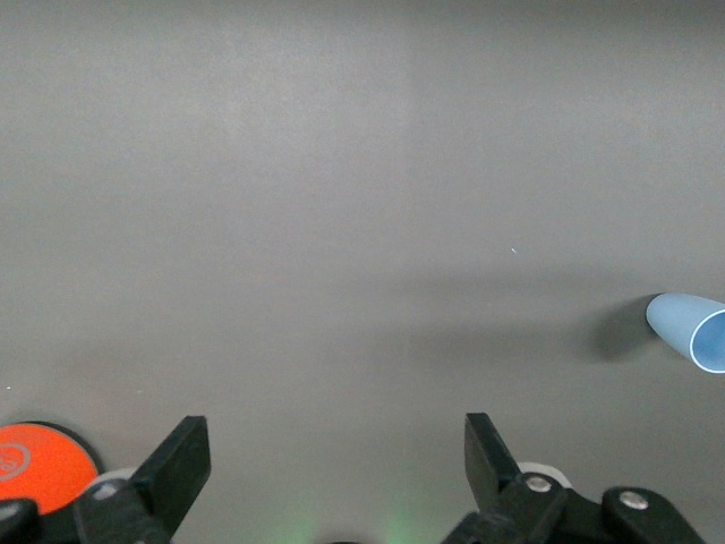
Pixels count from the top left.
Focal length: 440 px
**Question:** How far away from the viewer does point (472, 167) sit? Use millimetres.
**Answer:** 541 millimetres

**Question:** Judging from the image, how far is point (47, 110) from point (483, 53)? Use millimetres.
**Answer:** 526 millimetres

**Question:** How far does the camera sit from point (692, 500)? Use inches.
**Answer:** 25.6 inches

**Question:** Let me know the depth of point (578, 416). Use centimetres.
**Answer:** 62.0 centimetres

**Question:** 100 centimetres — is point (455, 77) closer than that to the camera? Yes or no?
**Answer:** yes

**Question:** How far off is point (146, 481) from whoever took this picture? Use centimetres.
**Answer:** 11.4 centimetres

